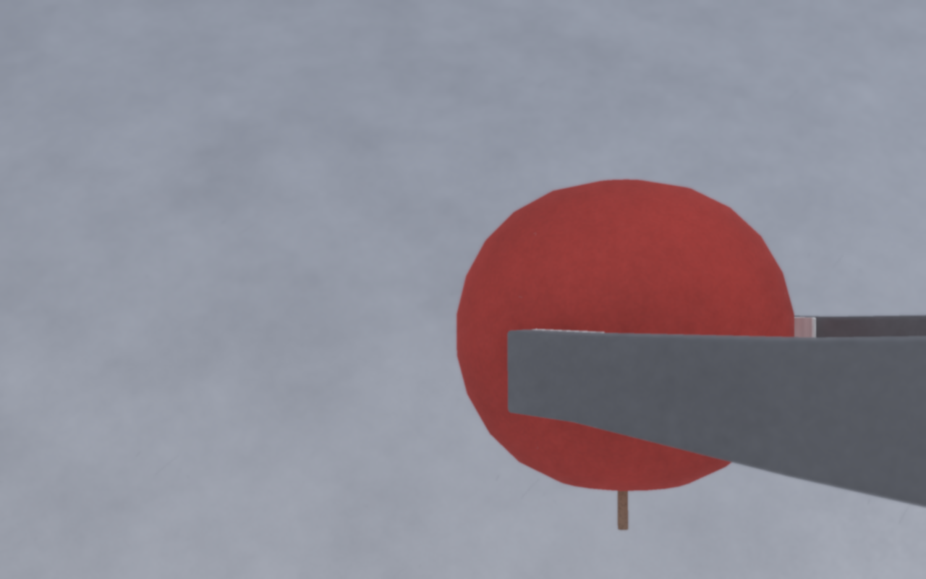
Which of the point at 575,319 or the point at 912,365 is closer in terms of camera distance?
the point at 912,365

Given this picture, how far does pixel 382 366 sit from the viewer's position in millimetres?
581

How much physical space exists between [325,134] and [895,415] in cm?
62.8

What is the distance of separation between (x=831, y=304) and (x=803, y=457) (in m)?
0.499

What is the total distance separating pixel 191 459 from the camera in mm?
535

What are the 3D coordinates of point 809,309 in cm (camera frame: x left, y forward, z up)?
(-20.1, 61.6, -1.2)

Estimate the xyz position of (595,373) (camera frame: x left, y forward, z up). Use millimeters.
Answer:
(-24, 191, -15)

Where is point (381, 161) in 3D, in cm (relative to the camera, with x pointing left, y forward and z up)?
(5.5, 71.4, 8.6)

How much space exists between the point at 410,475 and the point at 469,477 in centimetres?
2.9

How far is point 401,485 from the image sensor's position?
1.722 ft

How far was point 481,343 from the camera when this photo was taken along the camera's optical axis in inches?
9.16

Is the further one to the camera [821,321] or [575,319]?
[821,321]

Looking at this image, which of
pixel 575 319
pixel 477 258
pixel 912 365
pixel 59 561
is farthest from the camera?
pixel 59 561

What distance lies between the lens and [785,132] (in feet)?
2.434

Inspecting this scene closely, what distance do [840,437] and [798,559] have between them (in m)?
0.383

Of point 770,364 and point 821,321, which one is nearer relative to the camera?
point 770,364

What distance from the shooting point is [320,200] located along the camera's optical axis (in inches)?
26.93

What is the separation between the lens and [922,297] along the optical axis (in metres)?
0.624

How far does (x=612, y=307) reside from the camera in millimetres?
215

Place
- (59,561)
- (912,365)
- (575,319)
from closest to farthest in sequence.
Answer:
(912,365) < (575,319) < (59,561)

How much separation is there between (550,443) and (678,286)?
43mm

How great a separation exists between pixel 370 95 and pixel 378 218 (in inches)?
5.45

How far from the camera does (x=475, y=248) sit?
0.652m
